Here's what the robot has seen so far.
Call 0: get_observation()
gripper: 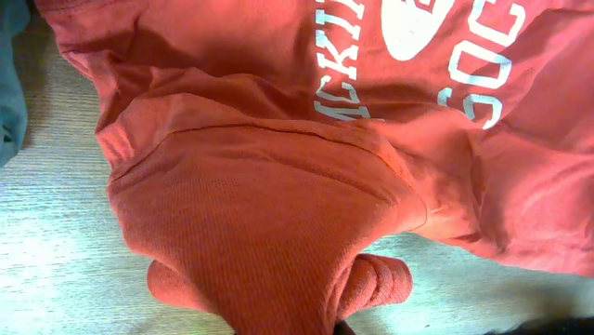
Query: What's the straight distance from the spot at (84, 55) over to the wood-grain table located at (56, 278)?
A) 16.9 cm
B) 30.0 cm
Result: A
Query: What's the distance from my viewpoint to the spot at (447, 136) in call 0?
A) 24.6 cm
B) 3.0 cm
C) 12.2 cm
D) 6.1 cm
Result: A
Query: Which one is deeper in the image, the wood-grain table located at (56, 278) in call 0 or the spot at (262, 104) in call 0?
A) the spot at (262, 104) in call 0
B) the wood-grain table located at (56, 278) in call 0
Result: B
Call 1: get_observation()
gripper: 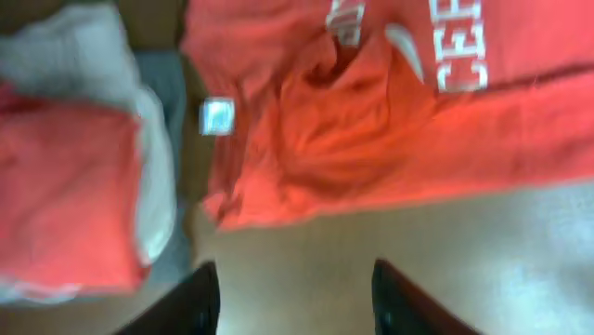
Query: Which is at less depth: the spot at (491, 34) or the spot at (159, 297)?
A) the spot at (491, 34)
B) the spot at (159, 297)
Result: A
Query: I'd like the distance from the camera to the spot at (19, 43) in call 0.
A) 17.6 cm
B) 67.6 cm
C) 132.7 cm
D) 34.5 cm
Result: A
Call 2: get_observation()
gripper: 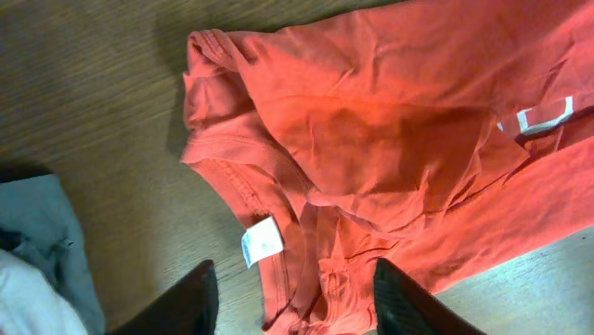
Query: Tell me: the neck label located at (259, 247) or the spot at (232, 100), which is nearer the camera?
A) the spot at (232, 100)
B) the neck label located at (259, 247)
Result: A
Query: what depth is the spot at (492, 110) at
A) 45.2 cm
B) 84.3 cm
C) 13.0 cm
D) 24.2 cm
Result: D
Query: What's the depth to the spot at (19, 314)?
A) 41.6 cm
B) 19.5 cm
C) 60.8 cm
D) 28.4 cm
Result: B
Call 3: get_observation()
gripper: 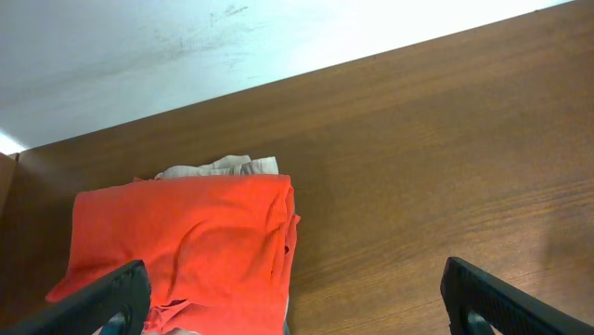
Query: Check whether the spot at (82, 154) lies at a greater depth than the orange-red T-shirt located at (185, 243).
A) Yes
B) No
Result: A
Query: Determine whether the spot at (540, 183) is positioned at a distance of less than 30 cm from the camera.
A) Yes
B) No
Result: B
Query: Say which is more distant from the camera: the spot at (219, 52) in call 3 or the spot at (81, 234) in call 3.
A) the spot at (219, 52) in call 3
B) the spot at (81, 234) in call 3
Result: A
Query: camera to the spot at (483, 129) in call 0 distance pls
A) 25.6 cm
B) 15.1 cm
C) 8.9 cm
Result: A
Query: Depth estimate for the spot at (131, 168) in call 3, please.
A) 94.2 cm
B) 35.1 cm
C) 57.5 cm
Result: C
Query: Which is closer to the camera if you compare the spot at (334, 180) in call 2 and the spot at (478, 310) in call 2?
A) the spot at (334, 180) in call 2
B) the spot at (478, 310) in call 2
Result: A
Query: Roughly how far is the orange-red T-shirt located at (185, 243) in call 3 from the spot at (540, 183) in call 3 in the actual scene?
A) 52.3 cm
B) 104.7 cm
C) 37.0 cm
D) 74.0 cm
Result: A
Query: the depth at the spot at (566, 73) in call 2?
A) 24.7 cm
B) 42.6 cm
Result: A
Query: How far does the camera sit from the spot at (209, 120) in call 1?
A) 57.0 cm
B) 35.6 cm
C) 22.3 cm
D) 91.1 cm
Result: B
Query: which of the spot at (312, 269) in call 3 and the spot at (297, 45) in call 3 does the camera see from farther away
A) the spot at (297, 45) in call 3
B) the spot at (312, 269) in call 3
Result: A
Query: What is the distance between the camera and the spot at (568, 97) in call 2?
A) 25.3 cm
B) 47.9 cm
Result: A
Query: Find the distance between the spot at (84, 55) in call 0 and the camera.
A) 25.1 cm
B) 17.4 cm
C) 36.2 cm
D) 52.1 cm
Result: B
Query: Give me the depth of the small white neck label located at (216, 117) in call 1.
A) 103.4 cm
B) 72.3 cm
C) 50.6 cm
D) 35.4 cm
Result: D
